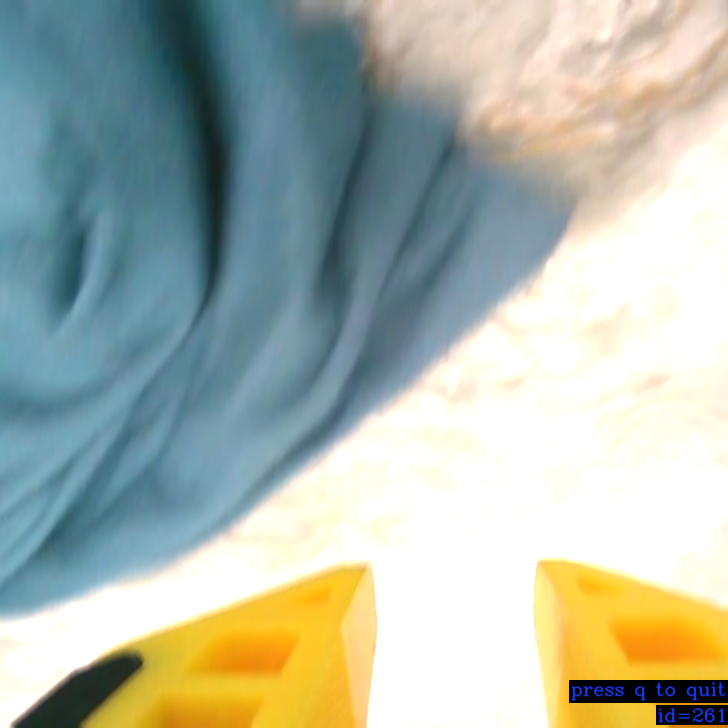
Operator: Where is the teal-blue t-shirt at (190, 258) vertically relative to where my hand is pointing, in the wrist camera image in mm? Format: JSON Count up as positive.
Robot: {"up_mm": 23}
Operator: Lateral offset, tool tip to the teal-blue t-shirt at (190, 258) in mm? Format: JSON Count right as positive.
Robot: {"right_mm": -82}
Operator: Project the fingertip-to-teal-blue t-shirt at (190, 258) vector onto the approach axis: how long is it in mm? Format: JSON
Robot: {"value_mm": 113}
